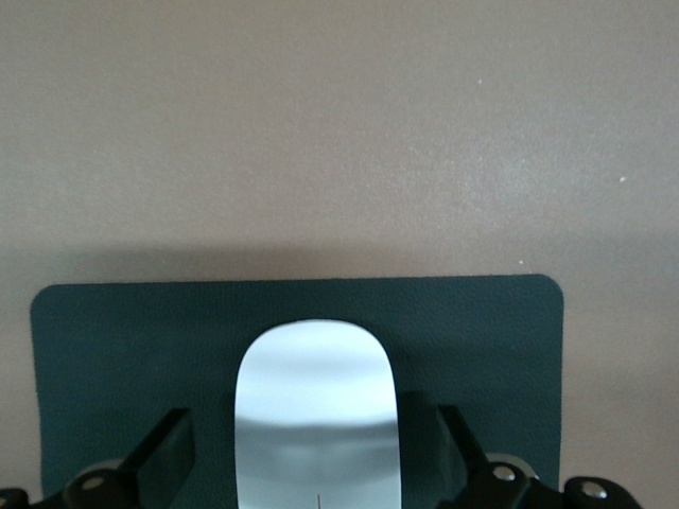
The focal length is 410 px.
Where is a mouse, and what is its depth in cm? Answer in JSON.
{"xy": [318, 414], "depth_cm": 14.7}
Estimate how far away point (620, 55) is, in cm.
15.3
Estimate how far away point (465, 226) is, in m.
0.157
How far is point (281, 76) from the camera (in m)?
0.152
